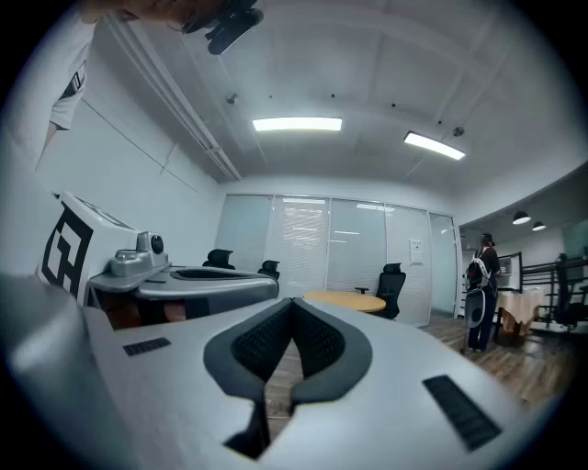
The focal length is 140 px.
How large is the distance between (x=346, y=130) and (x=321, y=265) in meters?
2.549

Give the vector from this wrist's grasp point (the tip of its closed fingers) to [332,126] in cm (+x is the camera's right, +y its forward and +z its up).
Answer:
(48.2, 140.3, 142.1)

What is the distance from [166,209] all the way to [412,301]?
13.987 ft

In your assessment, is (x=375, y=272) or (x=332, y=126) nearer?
(x=332, y=126)

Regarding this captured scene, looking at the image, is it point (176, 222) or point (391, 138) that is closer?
point (176, 222)

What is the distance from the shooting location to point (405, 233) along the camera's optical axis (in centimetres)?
219.1

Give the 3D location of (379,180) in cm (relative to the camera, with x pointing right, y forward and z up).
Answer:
(173.9, 249.9, 105.5)

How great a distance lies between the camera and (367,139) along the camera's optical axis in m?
2.266

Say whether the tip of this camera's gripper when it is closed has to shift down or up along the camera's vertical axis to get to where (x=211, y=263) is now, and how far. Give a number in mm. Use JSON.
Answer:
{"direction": "down", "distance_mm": 287}

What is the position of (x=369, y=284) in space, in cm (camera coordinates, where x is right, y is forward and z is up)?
(123.7, 206.0, -87.8)

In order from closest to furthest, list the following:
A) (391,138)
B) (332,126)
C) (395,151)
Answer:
(332,126), (391,138), (395,151)

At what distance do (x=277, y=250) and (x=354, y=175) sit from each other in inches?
82.43

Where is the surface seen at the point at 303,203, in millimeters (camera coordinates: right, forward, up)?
(152, 2519, 522)

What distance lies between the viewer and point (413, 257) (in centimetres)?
206.7

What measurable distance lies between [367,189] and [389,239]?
1032 mm

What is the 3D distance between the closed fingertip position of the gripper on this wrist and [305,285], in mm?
2226

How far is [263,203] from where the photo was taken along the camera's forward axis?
2.595 m

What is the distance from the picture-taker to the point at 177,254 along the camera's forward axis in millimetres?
1762

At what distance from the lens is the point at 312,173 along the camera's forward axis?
265.8 centimetres

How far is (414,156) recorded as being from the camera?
227.6 centimetres

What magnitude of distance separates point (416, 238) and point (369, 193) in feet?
4.165

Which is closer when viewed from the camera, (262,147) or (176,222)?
(176,222)

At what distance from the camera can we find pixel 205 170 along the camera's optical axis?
2280 mm

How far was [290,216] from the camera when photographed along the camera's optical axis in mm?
2480

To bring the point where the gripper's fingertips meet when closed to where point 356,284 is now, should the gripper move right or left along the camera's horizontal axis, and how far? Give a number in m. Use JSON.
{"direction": "right", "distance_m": 1.003}

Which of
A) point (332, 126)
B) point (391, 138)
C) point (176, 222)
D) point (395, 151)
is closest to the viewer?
point (332, 126)

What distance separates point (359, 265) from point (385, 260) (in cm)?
49.0
